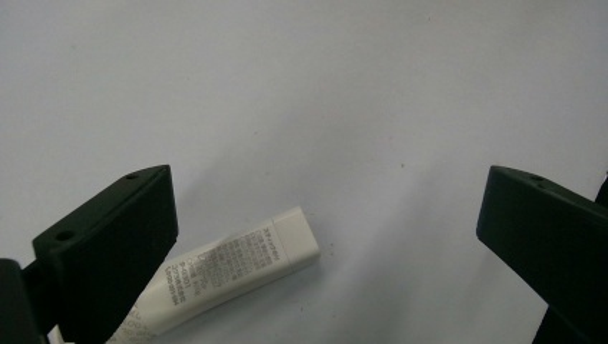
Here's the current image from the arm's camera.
Tell me how far into the scene the spot at x=443, y=91 sits, measured from the camera.
15.8 centimeters
Tell me how far into the scene the spot at x=526, y=318 sits, measured from the camera.
11.8 centimeters
Tell me how far into the scene the spot at x=221, y=255 sits, measured from the camera.
11.1 centimeters
